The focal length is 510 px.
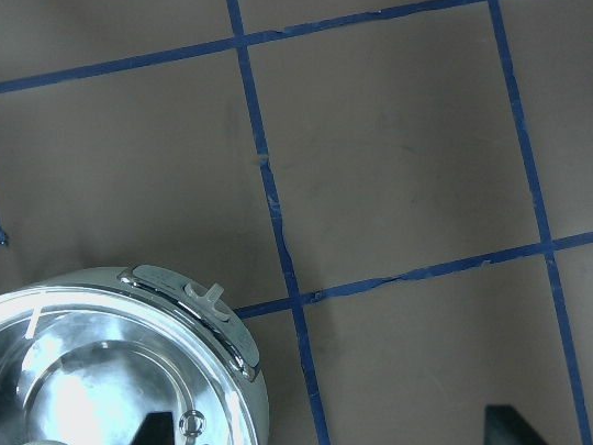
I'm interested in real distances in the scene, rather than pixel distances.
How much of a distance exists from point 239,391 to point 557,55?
0.42 meters

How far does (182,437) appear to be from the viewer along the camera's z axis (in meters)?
0.39

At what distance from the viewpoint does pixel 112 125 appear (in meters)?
0.45

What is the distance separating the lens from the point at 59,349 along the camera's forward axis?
0.39 m

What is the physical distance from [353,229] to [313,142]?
0.09 meters

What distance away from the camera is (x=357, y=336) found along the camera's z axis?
17.87 inches

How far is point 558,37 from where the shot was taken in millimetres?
480

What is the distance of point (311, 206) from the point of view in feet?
1.50

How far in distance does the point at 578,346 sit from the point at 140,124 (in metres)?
0.45

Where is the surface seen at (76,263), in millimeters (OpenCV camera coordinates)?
(-193, 36, 444)

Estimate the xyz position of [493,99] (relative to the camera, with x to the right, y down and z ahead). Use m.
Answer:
(0.182, -0.114, 0.472)

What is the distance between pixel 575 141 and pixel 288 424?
1.215 ft

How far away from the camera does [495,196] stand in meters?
0.47

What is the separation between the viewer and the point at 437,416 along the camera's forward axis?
454mm

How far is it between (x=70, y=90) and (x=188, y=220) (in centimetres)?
15.5

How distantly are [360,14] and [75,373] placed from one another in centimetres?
39.7

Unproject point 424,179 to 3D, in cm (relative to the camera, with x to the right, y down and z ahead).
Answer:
(11.7, -3.9, 46.5)

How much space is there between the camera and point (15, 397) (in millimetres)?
391
